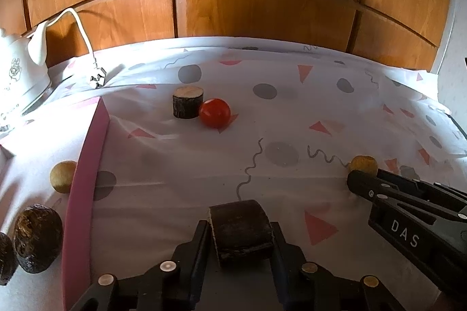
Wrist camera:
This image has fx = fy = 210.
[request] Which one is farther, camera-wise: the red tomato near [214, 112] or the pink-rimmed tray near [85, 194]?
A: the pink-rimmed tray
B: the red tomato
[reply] B
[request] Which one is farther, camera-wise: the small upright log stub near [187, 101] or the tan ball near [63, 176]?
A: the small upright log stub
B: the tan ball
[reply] A
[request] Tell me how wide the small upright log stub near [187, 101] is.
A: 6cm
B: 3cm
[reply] B
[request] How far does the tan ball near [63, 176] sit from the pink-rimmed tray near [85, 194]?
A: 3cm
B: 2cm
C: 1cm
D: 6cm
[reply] A
